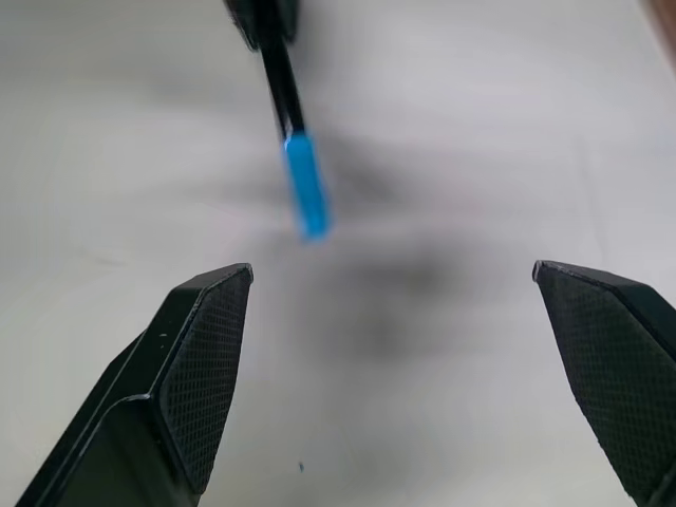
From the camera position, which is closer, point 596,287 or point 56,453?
point 56,453

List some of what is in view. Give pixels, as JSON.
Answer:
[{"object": "cap", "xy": [305, 186]}]

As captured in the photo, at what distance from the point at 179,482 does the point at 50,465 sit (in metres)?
0.020

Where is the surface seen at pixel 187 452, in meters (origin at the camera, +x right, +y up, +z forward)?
(-0.023, -0.032, 0.065)

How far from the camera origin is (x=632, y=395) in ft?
0.228

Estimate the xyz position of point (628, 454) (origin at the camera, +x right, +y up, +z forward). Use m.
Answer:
(0.050, -0.034, 0.070)

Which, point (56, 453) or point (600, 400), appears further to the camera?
point (600, 400)

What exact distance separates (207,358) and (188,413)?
0.010 m

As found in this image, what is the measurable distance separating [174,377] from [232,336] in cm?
2.7

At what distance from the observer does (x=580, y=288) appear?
0.084 m

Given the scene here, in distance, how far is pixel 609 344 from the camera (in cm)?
7.4

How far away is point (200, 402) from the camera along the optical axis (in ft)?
0.229

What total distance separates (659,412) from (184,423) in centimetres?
7.3

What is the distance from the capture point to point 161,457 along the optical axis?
6.3 centimetres

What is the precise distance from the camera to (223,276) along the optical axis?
8.6 cm

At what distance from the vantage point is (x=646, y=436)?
6.6cm

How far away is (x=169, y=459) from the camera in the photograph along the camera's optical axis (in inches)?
2.47
